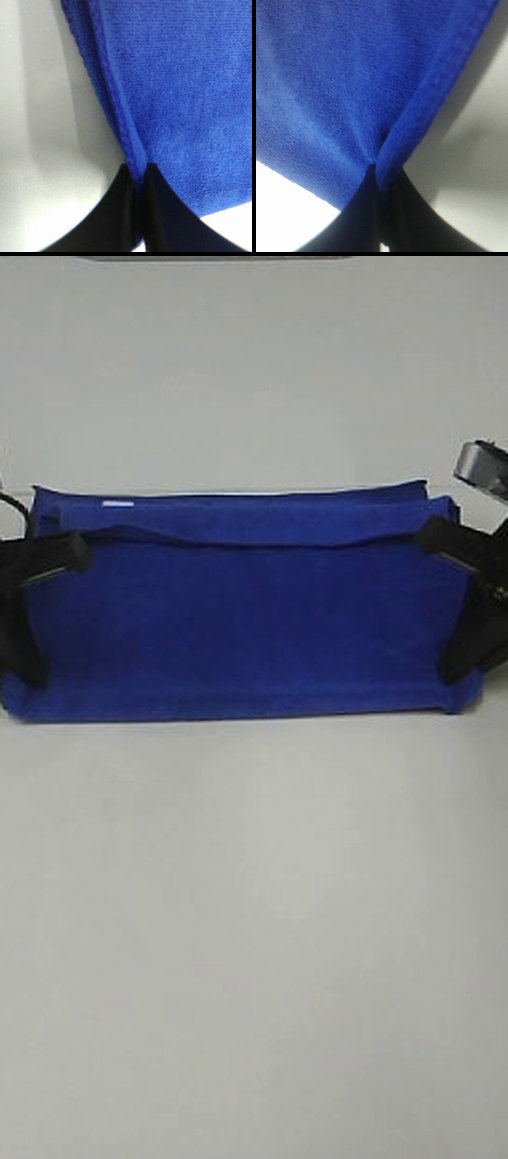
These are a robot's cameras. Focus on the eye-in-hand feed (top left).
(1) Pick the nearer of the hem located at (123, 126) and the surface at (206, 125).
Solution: hem located at (123, 126)
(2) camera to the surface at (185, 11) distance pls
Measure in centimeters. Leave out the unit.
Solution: 13.4
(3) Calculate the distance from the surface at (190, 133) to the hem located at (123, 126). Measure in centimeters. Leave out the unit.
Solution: 3.6
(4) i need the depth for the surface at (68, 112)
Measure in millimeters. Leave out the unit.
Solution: 125
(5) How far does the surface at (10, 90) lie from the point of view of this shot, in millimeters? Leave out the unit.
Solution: 114
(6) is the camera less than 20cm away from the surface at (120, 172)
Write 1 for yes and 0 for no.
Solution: 1
